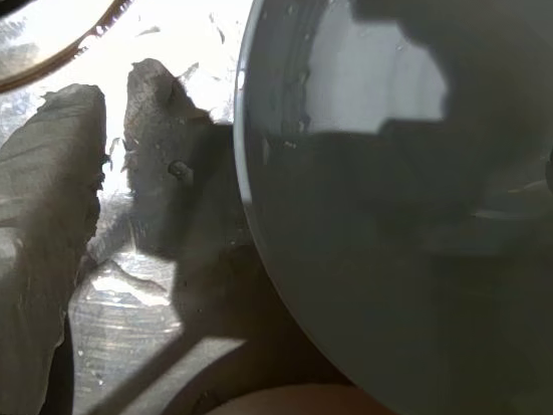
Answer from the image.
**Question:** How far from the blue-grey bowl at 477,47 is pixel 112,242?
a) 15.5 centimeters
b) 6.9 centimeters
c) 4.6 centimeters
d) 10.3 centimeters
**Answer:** d

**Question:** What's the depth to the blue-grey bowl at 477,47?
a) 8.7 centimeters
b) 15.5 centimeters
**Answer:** b

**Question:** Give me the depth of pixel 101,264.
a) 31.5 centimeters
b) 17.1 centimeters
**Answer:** b

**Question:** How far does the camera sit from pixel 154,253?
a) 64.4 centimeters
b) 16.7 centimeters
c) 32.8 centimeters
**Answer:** b

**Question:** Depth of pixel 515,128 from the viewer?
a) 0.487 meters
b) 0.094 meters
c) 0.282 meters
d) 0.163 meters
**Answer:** d

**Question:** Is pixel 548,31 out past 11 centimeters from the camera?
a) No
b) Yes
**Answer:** b

